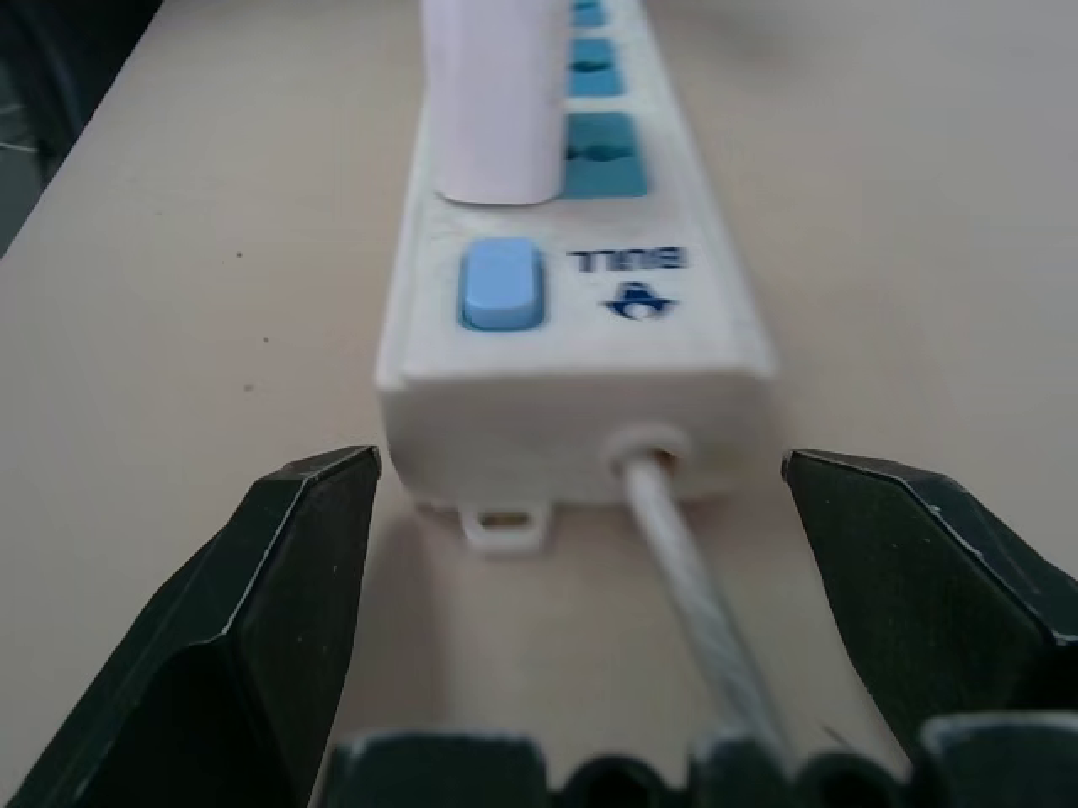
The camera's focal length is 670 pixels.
Taking depth into account, what's the distance between the switch near [502, 268] and the power strip near [575, 332]?

1.6 cm

Ignore everything else; how wide is the switch near [502, 268]?

1.3 cm

How far from the camera would you say the power strip is?
1: 9.7 cm 2: 20.5 cm

1

